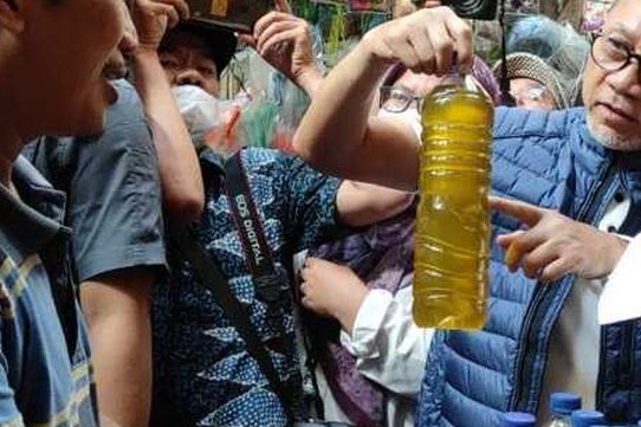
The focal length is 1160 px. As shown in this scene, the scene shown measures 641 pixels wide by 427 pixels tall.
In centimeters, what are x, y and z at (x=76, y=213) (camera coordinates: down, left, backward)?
(0, 43, -208)

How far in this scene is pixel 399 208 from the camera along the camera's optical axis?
102 inches

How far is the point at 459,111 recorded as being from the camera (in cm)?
173

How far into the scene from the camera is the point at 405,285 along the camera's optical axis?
257cm

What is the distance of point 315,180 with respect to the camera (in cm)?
261

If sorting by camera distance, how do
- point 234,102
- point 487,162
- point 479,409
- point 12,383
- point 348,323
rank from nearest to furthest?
point 12,383 < point 487,162 < point 479,409 < point 348,323 < point 234,102

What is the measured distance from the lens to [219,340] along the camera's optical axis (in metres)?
2.32

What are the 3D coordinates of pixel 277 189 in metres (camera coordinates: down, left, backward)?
(-0.05, 0.09, -2.56)

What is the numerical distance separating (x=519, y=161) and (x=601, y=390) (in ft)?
1.54

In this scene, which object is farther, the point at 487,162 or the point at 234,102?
the point at 234,102

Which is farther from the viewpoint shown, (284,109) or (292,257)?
(284,109)

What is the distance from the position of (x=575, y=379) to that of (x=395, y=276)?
635 mm

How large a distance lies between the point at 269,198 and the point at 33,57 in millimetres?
1225

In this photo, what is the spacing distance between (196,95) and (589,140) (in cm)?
96

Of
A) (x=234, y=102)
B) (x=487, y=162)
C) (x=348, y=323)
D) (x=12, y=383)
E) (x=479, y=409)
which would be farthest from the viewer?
(x=234, y=102)

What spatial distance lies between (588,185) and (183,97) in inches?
39.3

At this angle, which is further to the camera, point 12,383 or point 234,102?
point 234,102

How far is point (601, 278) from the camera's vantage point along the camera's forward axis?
1.92m

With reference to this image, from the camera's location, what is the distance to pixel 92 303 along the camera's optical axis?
6.56ft

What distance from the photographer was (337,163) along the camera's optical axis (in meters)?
2.25

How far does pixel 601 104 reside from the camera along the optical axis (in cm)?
210

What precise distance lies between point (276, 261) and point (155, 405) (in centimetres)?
38

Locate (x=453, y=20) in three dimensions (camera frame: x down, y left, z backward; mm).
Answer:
(-296, -204, -1761)
